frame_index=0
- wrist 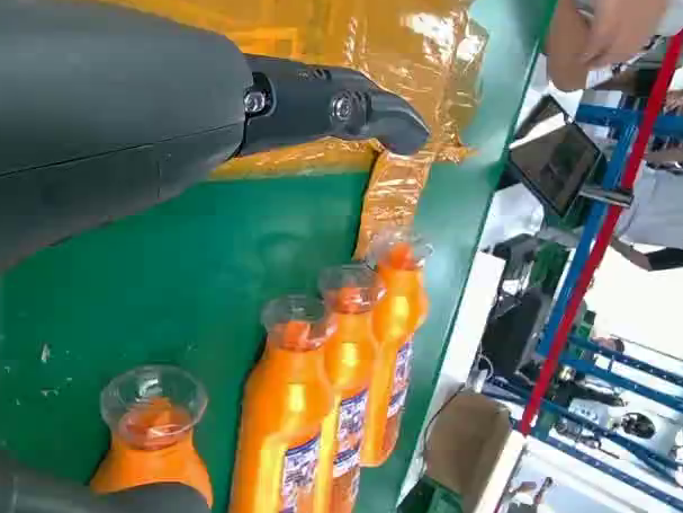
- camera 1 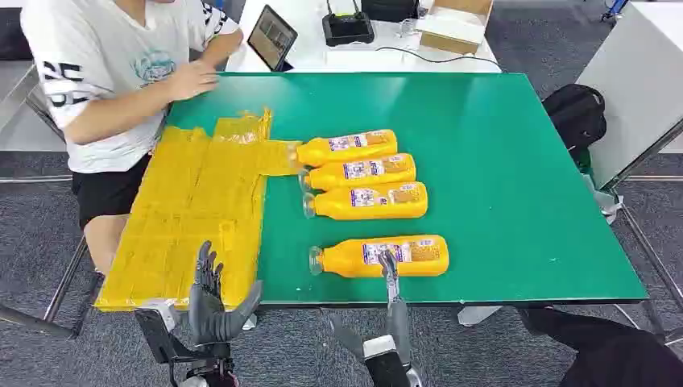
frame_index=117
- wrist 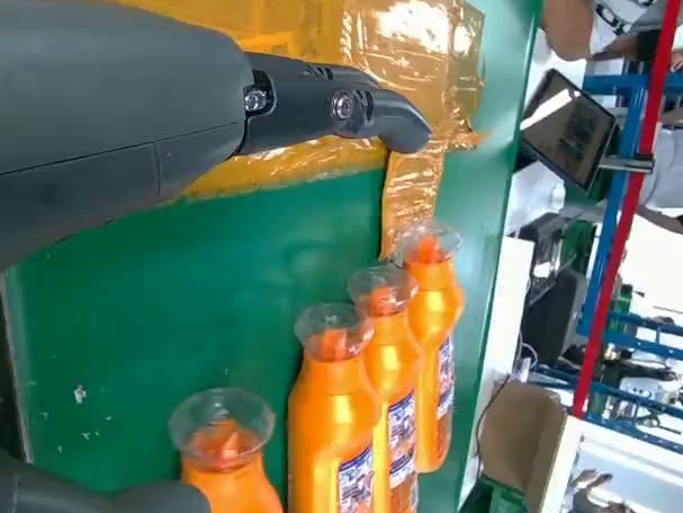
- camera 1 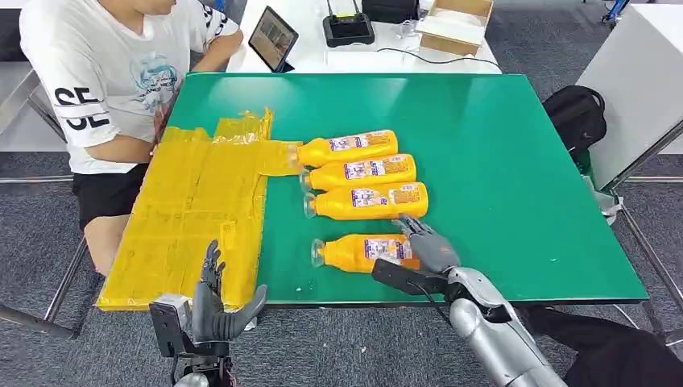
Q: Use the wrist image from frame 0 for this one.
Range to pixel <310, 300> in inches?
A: 16.5
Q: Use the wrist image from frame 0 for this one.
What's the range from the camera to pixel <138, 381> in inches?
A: 11.5
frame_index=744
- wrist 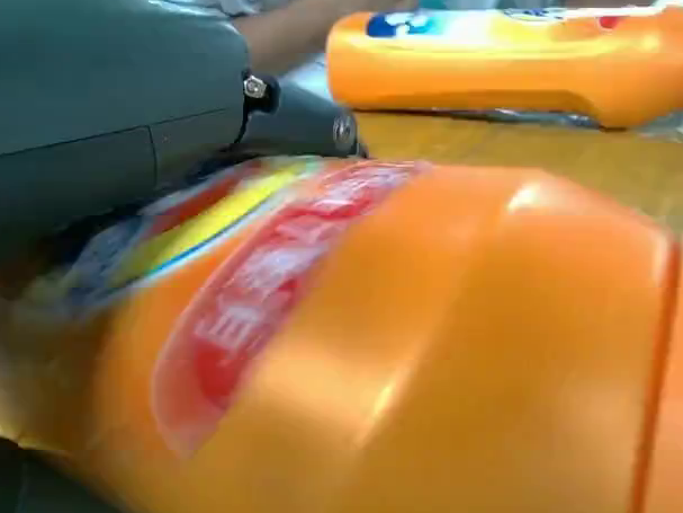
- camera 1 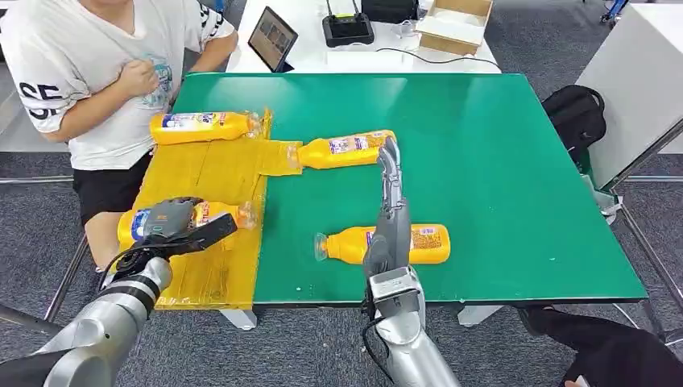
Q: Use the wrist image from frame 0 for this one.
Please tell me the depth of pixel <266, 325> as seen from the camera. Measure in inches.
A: 15.5
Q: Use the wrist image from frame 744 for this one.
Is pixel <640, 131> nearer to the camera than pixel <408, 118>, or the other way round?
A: pixel <640, 131>
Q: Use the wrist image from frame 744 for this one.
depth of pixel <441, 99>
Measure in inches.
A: 14.3
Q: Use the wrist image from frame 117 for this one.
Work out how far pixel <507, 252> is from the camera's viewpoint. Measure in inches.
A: 35.0
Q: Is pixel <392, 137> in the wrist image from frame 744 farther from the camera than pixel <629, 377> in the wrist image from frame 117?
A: No
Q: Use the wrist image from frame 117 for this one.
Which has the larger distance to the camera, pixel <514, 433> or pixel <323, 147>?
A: pixel <514, 433>
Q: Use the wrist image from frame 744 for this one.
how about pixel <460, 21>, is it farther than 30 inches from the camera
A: No
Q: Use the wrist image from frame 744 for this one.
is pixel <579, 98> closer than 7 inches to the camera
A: No
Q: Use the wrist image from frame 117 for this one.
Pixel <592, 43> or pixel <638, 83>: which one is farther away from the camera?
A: pixel <638, 83>
